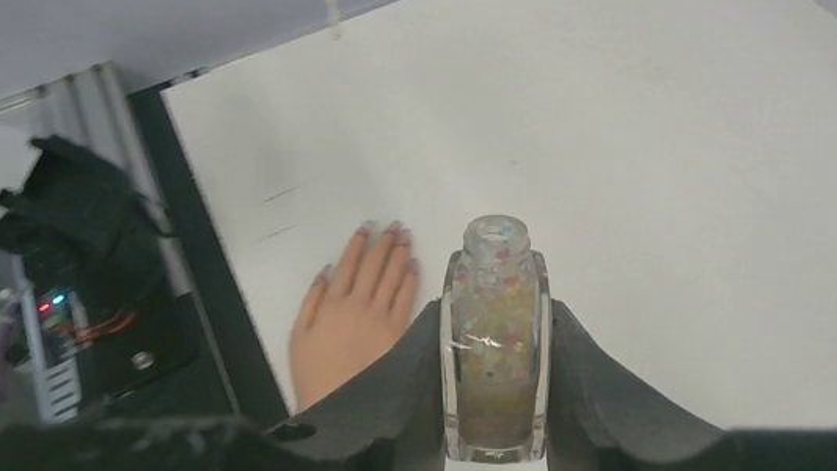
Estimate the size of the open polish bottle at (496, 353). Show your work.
Physical size ≈ 4.8 cm
Endpoints: (496, 215), (496, 462)
Apparent size = 462 − 215 = 247 px
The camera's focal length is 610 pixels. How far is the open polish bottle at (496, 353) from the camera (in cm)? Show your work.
Depth = focal length × physical size / apparent size = 610 × 4.8 / 247 = 11.9 cm
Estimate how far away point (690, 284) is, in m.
0.511
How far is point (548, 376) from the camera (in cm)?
11.4
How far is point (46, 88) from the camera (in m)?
0.667
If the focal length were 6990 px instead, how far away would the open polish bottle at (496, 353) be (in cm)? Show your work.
Depth = focal length × physical size / apparent size = 6990 × 4.8 / 247 = 135.8 cm
